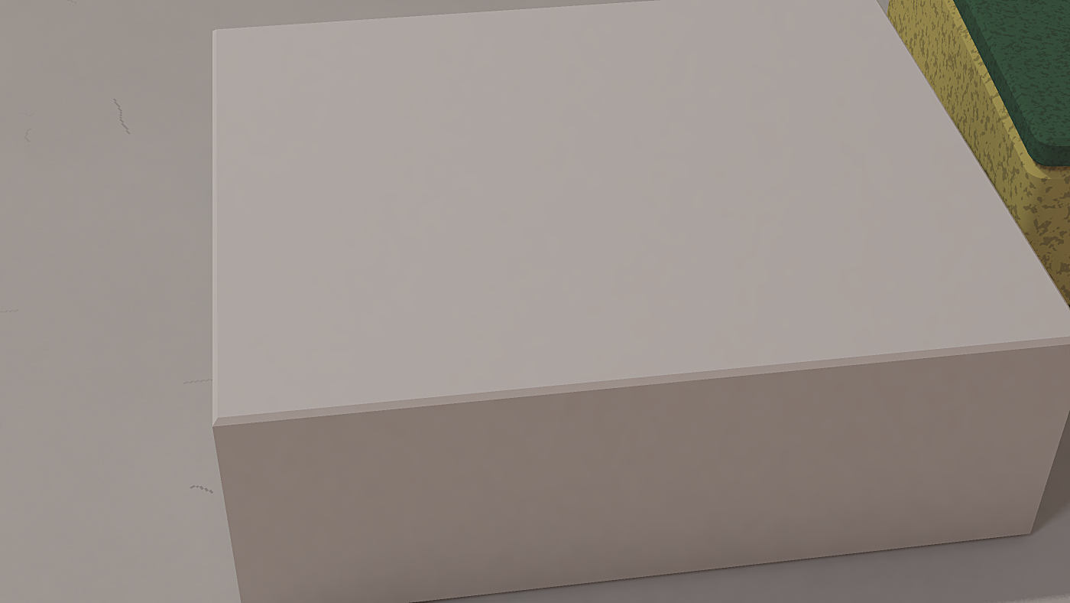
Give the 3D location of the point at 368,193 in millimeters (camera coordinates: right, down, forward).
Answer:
(-27, -17, 255)

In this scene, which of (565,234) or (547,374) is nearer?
(547,374)

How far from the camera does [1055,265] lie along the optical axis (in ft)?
0.96

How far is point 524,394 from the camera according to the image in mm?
221

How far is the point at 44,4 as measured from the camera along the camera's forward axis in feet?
1.26

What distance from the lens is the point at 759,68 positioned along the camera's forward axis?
285 millimetres

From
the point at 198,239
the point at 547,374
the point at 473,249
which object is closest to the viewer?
the point at 547,374

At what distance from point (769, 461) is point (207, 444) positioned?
9.7 centimetres

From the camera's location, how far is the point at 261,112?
0.894ft

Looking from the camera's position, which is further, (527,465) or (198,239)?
(198,239)

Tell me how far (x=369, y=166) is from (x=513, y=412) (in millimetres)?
58

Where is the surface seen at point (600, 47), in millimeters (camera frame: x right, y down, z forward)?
(12, -46, 290)

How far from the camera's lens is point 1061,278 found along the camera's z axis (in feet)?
0.97

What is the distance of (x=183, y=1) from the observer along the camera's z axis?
1.263 feet

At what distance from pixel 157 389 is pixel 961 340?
0.14 metres

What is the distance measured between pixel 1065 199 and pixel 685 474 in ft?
0.32

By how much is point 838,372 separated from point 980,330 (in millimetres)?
23

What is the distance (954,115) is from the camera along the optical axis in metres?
0.32

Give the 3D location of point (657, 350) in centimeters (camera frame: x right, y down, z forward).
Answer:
(1.7, 0.7, 22.8)

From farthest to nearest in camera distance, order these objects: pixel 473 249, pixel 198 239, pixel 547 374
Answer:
1. pixel 198 239
2. pixel 473 249
3. pixel 547 374

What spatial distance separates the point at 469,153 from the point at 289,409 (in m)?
0.07

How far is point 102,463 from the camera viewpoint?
26.8 cm
